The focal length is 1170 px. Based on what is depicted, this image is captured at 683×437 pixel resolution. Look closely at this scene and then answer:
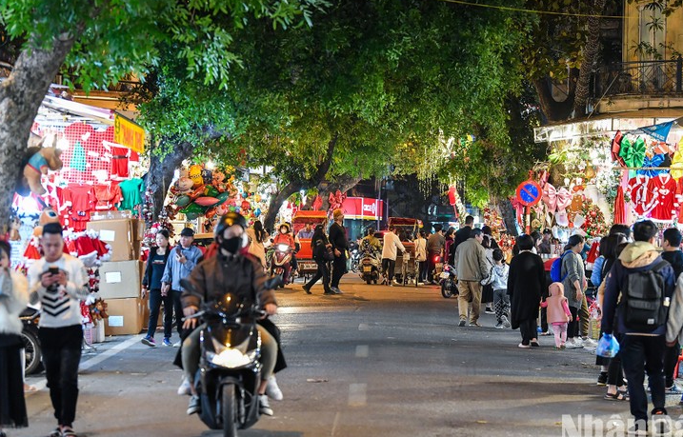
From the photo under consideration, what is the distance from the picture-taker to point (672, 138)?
21.6 metres

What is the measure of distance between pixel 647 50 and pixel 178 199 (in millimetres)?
12366

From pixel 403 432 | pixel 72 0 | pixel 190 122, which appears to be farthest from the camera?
pixel 190 122

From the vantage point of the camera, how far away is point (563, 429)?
10.7 meters

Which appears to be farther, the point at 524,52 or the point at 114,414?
the point at 524,52

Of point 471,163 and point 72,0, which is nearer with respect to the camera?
point 72,0

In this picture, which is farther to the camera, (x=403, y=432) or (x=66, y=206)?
(x=66, y=206)

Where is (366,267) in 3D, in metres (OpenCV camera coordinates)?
(0.82, 1.61, 38.85)

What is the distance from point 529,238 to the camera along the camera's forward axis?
1871 cm

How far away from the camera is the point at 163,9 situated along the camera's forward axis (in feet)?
42.9

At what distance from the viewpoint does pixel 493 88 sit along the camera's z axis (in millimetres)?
23162

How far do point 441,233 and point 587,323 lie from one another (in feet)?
66.0

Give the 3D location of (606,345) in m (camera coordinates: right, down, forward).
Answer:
(2.86, 1.37, 12.69)

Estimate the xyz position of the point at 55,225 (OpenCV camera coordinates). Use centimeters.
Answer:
(-247, 6, 1015)

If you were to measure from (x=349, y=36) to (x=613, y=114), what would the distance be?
5.76 metres

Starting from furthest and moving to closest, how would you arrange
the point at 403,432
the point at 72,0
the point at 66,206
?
the point at 66,206 → the point at 72,0 → the point at 403,432

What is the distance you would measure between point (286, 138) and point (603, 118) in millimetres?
17303

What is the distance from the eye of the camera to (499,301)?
2328 centimetres

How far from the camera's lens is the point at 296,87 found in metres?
21.0

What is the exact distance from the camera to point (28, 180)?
14.1 meters

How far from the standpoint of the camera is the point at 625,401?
12625 millimetres

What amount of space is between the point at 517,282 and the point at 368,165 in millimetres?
27781

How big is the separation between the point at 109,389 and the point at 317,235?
18.8 meters
